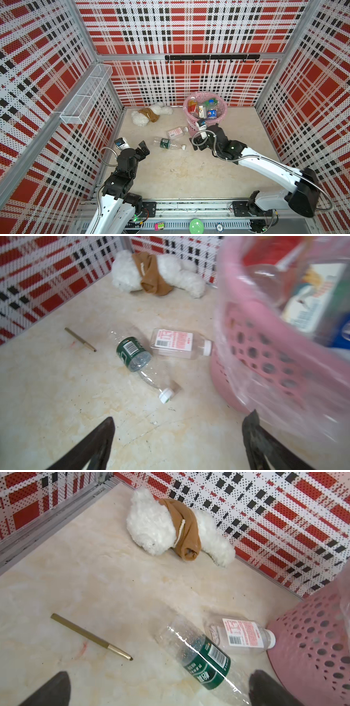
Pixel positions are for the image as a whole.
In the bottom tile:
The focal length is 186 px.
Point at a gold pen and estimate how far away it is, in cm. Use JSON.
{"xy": [91, 636], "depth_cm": 29.8}
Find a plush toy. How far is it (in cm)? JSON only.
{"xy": [158, 526], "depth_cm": 38.9}
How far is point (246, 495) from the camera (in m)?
0.534
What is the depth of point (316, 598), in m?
0.368
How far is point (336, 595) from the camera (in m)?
0.328
